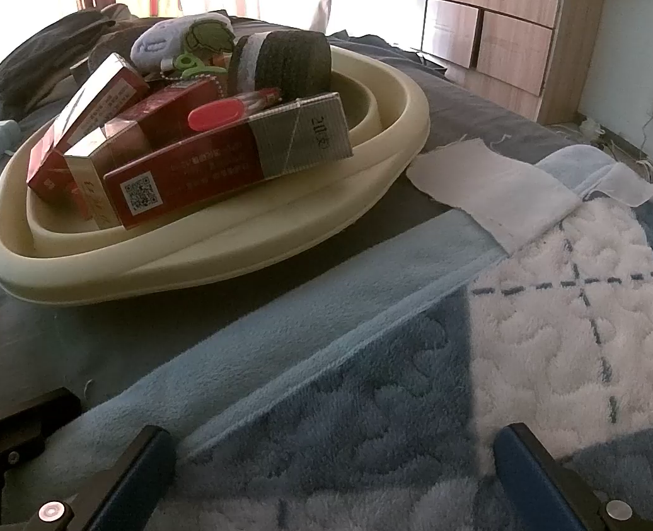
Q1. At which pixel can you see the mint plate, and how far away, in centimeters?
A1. mint plate not visible

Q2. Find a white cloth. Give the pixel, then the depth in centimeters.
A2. 492,190, 18.5 cm

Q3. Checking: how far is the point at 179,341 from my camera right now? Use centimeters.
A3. 14.1

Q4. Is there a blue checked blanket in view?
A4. yes

